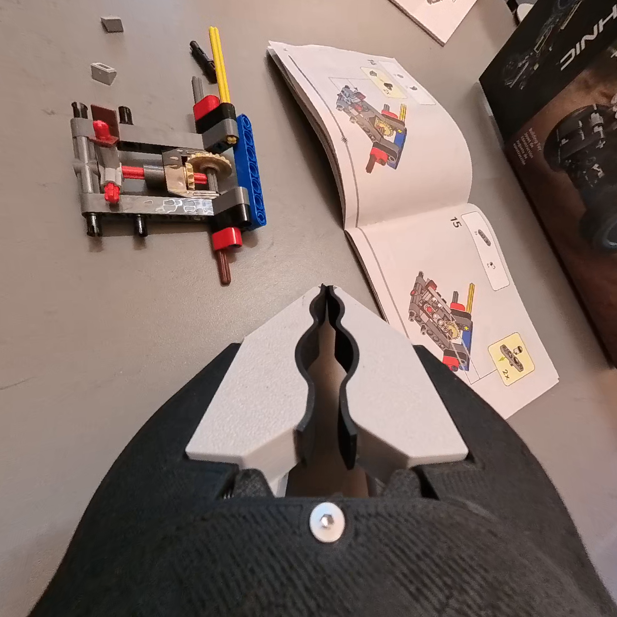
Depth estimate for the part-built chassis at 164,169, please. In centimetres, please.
13.9 cm.

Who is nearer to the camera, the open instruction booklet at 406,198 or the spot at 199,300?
The spot at 199,300.

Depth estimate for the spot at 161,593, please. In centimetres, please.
4.3 cm.

